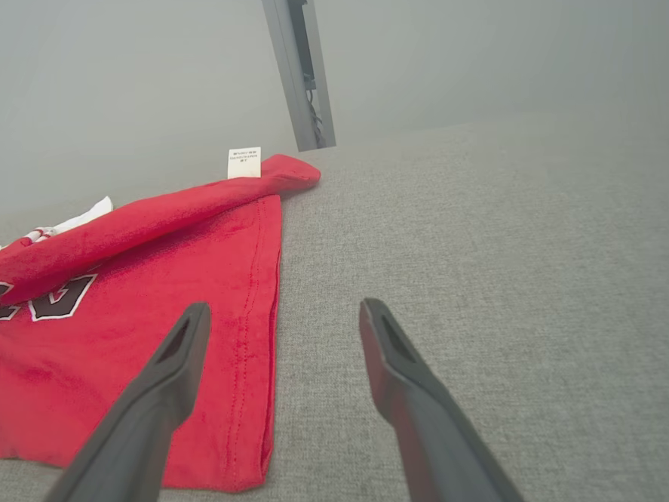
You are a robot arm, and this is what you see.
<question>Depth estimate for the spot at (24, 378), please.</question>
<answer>0.179 m</answer>
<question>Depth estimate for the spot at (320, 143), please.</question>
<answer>0.667 m</answer>
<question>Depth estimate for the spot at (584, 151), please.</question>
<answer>0.277 m</answer>
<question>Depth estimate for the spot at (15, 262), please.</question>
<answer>0.208 m</answer>
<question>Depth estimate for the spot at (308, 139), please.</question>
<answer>0.660 m</answer>
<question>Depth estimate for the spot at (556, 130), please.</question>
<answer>0.312 m</answer>
